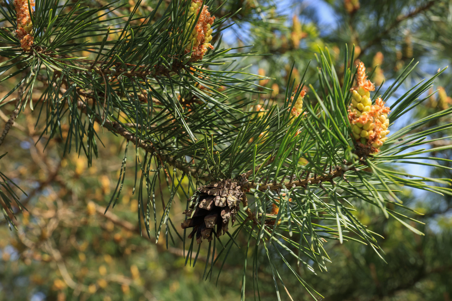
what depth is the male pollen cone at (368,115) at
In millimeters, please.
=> 185 millimeters
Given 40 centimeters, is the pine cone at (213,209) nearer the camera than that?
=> yes
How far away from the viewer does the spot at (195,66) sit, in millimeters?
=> 225 millimeters
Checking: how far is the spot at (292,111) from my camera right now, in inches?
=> 9 inches
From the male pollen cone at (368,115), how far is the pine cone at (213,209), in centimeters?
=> 9 centimeters
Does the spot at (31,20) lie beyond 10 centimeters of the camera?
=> yes
